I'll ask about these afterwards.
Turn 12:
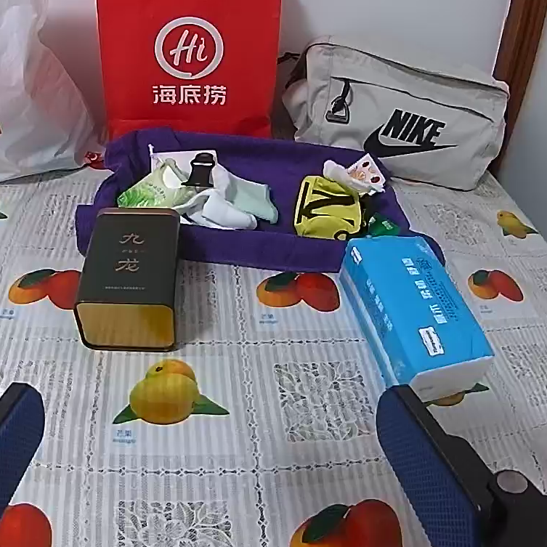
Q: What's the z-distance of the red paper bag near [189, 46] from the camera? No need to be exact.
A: 20 inches.
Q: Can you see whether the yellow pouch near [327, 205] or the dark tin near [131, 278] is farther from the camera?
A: The yellow pouch.
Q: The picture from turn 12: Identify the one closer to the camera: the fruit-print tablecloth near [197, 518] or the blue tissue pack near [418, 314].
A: The fruit-print tablecloth.
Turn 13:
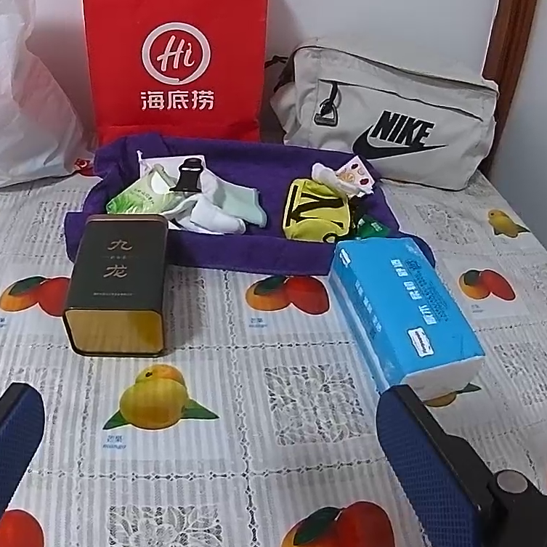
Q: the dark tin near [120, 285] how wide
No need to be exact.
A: 3 inches.
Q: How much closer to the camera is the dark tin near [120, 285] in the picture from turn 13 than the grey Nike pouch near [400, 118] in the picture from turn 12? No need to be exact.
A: 8 inches.
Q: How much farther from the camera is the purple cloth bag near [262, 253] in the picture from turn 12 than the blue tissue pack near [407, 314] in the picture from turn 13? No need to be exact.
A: 4 inches.
